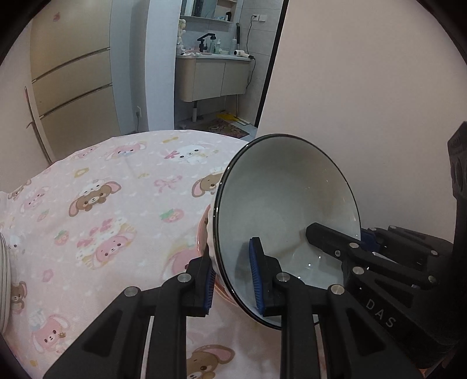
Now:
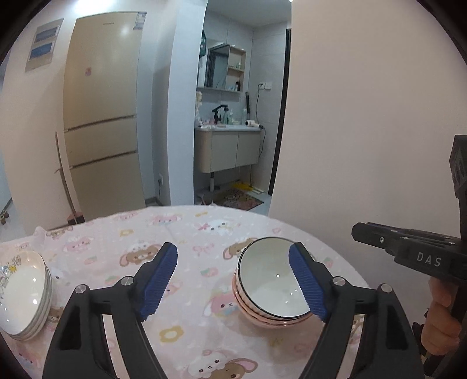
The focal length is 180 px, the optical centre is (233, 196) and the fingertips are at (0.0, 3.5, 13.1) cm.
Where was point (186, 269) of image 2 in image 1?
[143, 212]
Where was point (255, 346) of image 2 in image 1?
[230, 327]
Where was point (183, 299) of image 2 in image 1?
[137, 257]
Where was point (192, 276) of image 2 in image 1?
[150, 222]
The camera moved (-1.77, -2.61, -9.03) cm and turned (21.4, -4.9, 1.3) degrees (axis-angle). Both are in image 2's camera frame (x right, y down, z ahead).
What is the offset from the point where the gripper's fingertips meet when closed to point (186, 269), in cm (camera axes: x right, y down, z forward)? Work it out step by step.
In image 1: (143, 212)
Lens distortion: too large to triangulate
Depth by eye: about 29.7 cm
Right of the camera: about -8.3 cm
Down from the camera: about 13.0 cm
From the fingertips = (right, down, depth) - fingertips = (-8.3, 13.0, 29.7) - (0.0, 3.5, 13.1) = (-8.3, 9.5, 16.6) cm
Would the fingertips close on that exact spot? no
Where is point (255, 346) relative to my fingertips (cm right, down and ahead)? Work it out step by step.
In image 1: (230, 327)
Lens distortion: too large to triangulate
Depth by eye: about 17.7 cm
Right of the camera: about 2.9 cm
Down from the camera: about 20.0 cm
From the fingertips = (right, down, depth) - fingertips = (2.9, 20.0, 17.7) - (0.0, 3.5, 13.1) = (2.9, 16.5, 4.6) cm
Would the fingertips close on that exact spot? no
